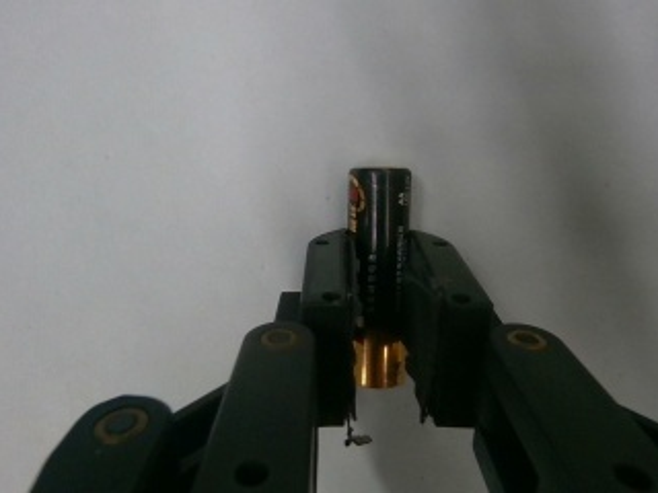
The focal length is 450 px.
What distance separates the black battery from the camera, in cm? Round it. Around 9 centimetres.
